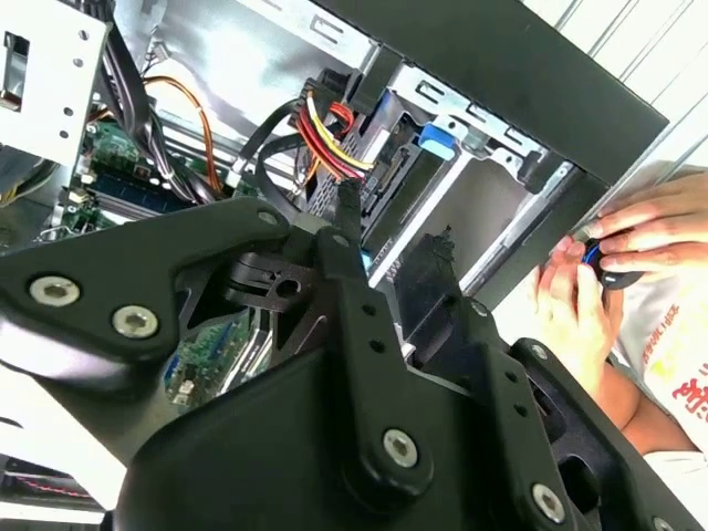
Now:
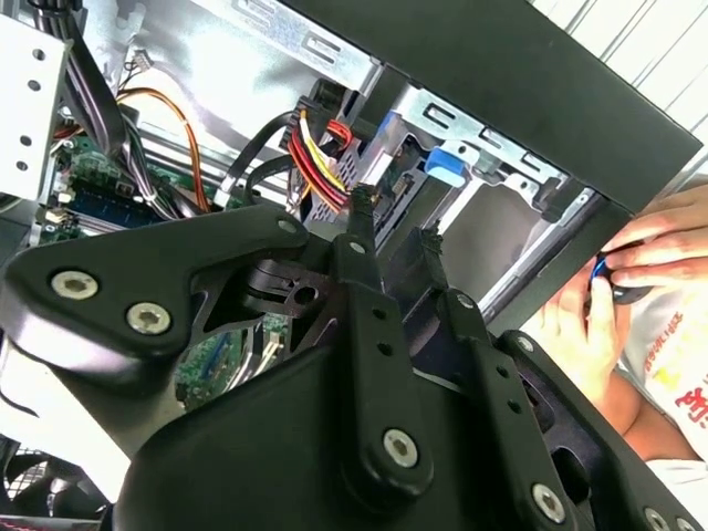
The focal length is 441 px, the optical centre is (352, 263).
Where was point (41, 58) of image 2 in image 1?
[85, 38]
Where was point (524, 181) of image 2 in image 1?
[509, 156]
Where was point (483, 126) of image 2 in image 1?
[470, 102]
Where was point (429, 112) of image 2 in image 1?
[421, 88]
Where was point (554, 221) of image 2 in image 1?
[537, 193]
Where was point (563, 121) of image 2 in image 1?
[541, 97]
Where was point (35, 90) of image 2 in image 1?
[79, 66]
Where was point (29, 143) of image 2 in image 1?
[71, 113]
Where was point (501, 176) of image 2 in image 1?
[489, 152]
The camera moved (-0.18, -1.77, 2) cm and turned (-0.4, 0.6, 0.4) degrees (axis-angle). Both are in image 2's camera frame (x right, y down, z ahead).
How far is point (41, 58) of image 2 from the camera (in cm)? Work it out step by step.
In image 1: (85, 38)
Lens distortion: small
With the camera's turn undone = (85, 38) rotated by (0.4, -0.6, -0.4) degrees = (76, 35)
Disparity in x = 76 - 41 = 35 px
Pixels from centre = 76 - 352 = -276 px
Depth = (focal length · move right - pixels from centre · move ahead) / disparity = (441 · (-0.18) - (-276) · 2) / 35 = (-79.38 - (-552)) / 35 = 472.62 / 35 = 13.5 cm
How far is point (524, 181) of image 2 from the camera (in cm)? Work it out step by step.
In image 1: (509, 156)
Lens distortion: small
With the camera's turn undone = (509, 156) rotated by (0.4, -0.6, -0.4) degrees = (503, 152)
Disparity in y = 152 - 181 = -29 px
Pixels from centre = 152 - 263 = -111 px
Depth = (focal length · move down - pixels from centre · move ahead) / disparity = (441 · (-1.77) - (-111) · 2) / (-29) = (-780.57 - (-222)) / (-29) = -558.57 / (-29) = 19.3 cm
